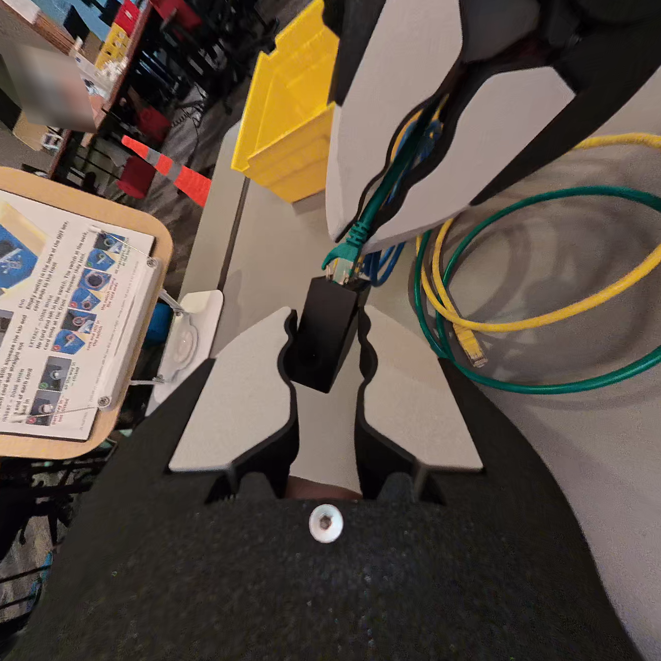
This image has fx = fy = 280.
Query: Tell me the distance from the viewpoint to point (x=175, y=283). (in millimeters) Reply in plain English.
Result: About 2342 millimetres from the camera.
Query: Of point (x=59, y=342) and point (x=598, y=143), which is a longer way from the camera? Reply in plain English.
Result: Farther: point (x=59, y=342)
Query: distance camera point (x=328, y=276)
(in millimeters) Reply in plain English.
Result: It's about 133 millimetres away.
